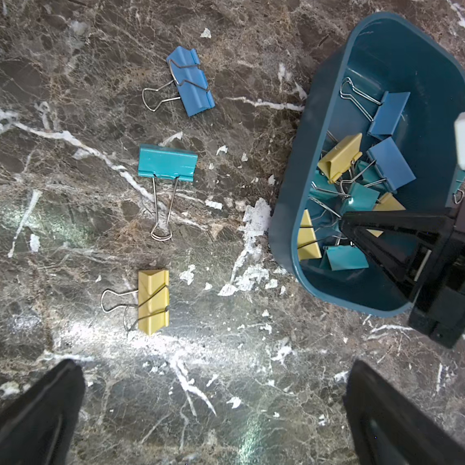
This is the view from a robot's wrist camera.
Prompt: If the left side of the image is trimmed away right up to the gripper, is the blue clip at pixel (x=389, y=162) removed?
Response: no

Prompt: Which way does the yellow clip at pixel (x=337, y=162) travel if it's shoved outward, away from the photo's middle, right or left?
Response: right

